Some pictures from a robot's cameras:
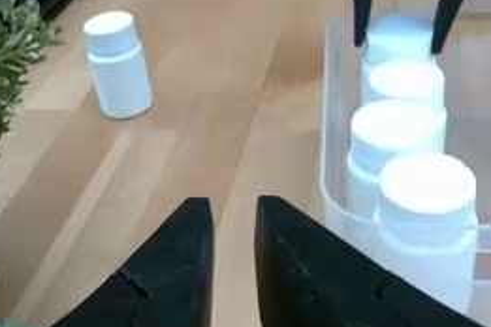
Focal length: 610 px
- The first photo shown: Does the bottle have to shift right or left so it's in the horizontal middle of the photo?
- right
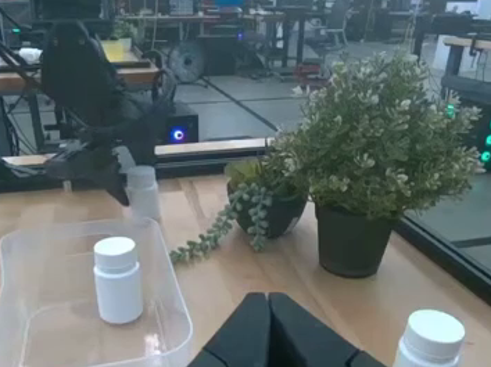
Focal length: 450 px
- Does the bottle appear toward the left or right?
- left
